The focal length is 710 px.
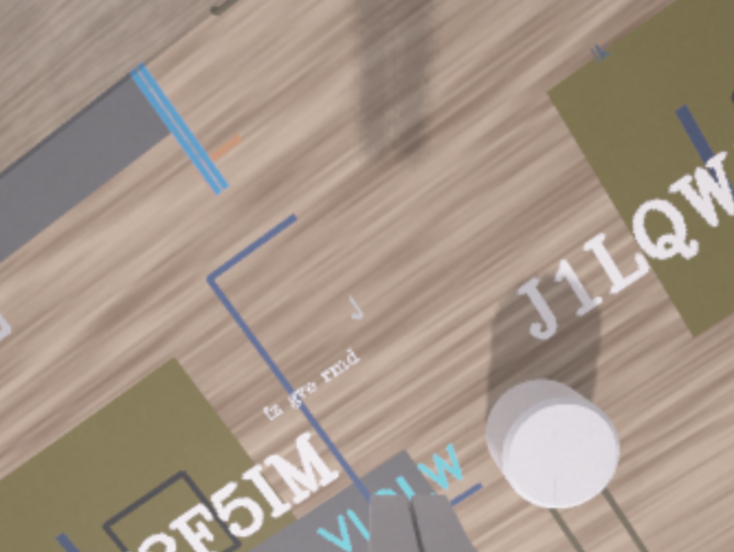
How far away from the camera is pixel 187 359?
0.656 feet

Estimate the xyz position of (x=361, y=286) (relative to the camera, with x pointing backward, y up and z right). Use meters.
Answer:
(-0.201, -0.004, -0.002)

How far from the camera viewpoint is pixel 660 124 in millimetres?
202

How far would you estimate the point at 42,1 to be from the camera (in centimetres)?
76.8

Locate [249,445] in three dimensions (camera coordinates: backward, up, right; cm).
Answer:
(-20.3, -5.0, -3.5)

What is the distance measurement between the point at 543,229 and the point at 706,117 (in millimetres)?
51

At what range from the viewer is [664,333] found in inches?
8.14

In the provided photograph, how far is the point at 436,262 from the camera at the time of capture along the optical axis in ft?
0.662

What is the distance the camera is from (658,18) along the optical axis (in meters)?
0.200

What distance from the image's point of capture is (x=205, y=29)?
0.637 feet

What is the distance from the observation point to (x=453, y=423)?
206 mm
